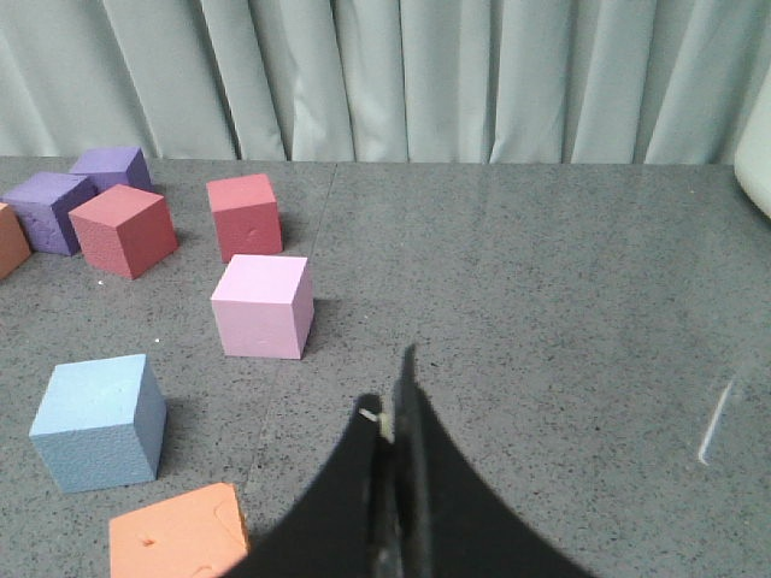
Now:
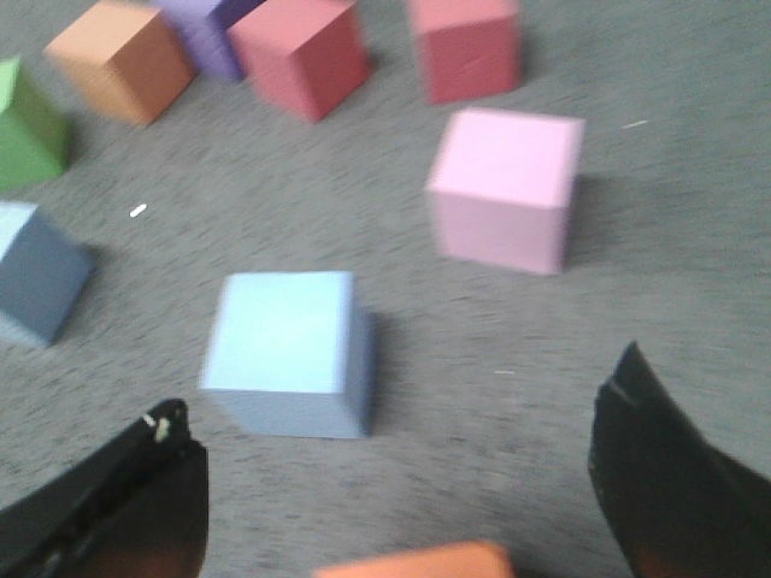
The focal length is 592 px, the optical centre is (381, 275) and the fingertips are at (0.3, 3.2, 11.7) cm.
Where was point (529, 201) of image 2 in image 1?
[278, 302]
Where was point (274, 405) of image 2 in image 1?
[84, 447]
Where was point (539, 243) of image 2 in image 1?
[288, 334]
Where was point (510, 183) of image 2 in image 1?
[264, 293]
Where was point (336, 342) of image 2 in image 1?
[136, 395]
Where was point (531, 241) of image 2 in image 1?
[283, 333]
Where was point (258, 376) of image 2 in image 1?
[74, 422]
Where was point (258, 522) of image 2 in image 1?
[66, 551]
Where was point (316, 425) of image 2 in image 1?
[117, 469]
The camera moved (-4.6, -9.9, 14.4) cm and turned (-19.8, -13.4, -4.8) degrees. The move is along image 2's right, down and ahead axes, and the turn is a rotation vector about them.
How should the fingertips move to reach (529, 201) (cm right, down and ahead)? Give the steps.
Match in image 1: (278, 302)
Lens distortion: small
With the camera's turn undone = (278, 302) rotated by (19.8, 13.4, 4.8) degrees = (424, 89)
Shift in y = 89 − 201 = -112 px
Pixels from centre = 89 − 275 = -186 px
Depth = (focal length × move down − pixels from centre × move ahead) ÷ shift = (592 × (-9.9) − (-186) × 14.4) ÷ (-112) = (-5860.8 − (-2678.4)) ÷ (-112) = -3182.4 ÷ (-112) = 28.4 cm
Right of the camera = (x − centre x) × depth ÷ focal length = (529 − 381) × 28.4 ÷ 592 = 7.1 cm
Down from the camera = (y − centre y) × depth ÷ focal length = (201 − 275) × 28.4 ÷ 592 = -3.5 cm
Offset = (right, down, depth) − fingertips = (7.1, -3.5, 28.4) − (0.3, 3.2, 11.7) = (6.8, -6.7, 16.7) cm
Between the fingers? no
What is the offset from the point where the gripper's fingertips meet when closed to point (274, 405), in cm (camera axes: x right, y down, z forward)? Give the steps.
Match in image 1: (84, 447)
Lens distortion: small
With the camera's turn undone = (84, 447) rotated by (19.8, 13.4, 4.8) degrees = (245, 215)
Shift in y = 215 − 405 = -190 px
Pixels from centre = 215 − 275 = -60 px
Depth = (focal length × move down − pixels from centre × move ahead) ÷ shift = (592 × (-9.9) − (-60) × 14.4) ÷ (-190) = (-5860.8 − (-864)) ÷ (-190) = -4996.8 ÷ (-190) = 26.3 cm
Right of the camera = (x − centre x) × depth ÷ focal length = (274 − 381) × 26.3 ÷ 592 = -4.8 cm
Down from the camera = (y − centre y) × depth ÷ focal length = (405 − 275) × 26.3 ÷ 592 = 5.8 cm
Offset = (right, down, depth) − fingertips = (-4.8, 5.8, 26.3) − (0.3, 3.2, 11.7) = (-5.1, 2.6, 14.6) cm
Between the fingers? no
